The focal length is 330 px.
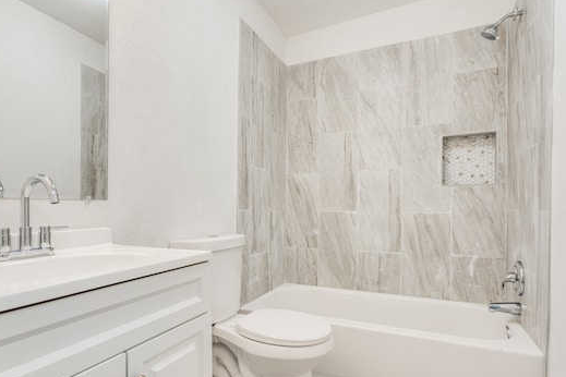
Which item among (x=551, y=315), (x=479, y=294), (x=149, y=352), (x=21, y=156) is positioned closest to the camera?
(x=149, y=352)

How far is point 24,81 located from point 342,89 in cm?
217

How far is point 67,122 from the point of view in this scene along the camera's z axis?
114cm

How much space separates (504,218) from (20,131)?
2604 millimetres

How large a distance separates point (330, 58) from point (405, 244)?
159 cm

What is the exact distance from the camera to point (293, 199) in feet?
9.27

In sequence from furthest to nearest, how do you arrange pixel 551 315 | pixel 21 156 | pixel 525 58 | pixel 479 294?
pixel 479 294 > pixel 525 58 > pixel 551 315 > pixel 21 156

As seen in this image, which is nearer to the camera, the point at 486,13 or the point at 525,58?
the point at 525,58

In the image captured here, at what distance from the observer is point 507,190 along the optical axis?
7.22ft

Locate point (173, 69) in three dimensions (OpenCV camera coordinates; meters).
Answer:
(-0.53, -0.58, 1.60)

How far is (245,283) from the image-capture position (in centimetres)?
215

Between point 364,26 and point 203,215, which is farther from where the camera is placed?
point 364,26

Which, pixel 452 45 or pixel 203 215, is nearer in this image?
pixel 203 215

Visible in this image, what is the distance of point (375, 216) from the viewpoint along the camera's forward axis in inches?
100

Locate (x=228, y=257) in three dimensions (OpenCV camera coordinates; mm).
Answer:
(-283, 358, 1668)

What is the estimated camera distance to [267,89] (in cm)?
254

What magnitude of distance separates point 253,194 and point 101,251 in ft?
4.24

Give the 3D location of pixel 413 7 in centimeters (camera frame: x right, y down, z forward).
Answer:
(95, -132, 253)

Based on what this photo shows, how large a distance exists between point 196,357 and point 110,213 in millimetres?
652

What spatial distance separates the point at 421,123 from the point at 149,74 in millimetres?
1880

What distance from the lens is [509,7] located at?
229 centimetres

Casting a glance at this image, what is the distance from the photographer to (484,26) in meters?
2.35

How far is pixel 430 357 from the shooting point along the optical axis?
1.67 m
